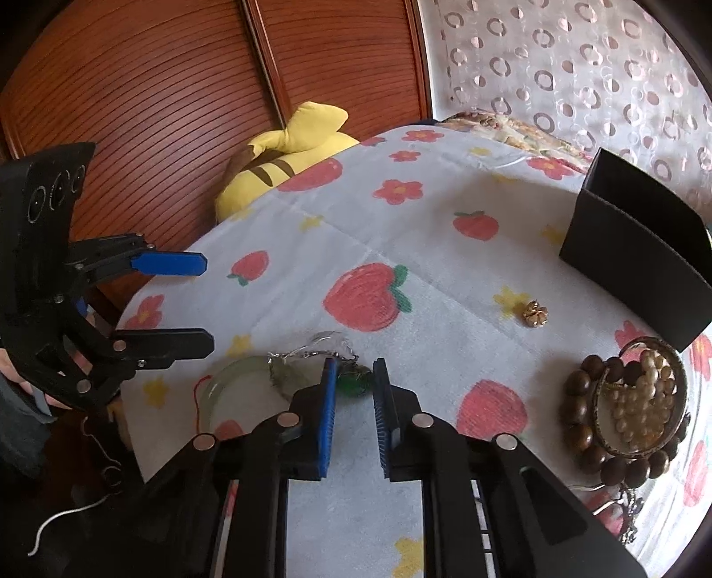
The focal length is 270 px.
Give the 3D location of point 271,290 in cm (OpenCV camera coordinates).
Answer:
(-5.6, -0.7, 18.1)

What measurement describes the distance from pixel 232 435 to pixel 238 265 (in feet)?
0.438

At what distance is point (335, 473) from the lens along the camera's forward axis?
0.104 metres

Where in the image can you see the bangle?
(223,378)

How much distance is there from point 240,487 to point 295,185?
0.930 ft

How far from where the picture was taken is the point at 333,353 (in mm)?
138

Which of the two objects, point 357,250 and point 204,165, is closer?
point 357,250

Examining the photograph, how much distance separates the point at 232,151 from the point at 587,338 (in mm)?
822

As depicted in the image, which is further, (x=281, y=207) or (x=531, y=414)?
(x=281, y=207)

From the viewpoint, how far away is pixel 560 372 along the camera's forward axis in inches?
4.22

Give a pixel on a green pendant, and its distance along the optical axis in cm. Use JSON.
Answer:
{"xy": [352, 387], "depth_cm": 12.6}

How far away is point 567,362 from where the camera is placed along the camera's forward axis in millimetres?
109

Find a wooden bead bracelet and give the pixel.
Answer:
(579, 400)

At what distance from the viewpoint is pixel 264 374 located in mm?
142

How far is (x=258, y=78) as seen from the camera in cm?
54.2

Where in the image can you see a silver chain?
[312, 354]

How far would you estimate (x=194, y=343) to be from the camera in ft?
0.386

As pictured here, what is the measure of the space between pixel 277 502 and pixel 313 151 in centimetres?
64.0

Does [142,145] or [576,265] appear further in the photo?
[142,145]

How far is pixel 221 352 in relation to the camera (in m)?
0.156

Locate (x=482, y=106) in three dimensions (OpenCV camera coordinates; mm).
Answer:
(944, -1432, 1485)
